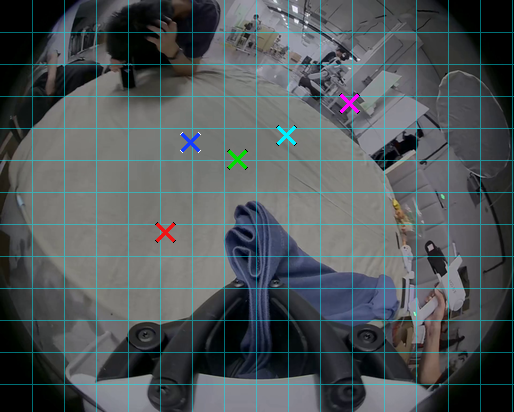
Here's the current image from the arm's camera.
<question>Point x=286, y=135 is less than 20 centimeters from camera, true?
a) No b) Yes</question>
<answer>a)</answer>
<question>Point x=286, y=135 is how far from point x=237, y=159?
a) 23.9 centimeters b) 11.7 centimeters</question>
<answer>a)</answer>
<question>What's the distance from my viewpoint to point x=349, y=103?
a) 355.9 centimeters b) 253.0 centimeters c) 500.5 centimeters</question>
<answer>a)</answer>
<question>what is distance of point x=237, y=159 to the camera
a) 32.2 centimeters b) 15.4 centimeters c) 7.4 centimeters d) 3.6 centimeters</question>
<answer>a)</answer>
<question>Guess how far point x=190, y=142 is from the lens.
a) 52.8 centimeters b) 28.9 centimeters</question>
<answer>b)</answer>
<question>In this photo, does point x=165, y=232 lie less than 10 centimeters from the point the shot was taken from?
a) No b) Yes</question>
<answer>a)</answer>
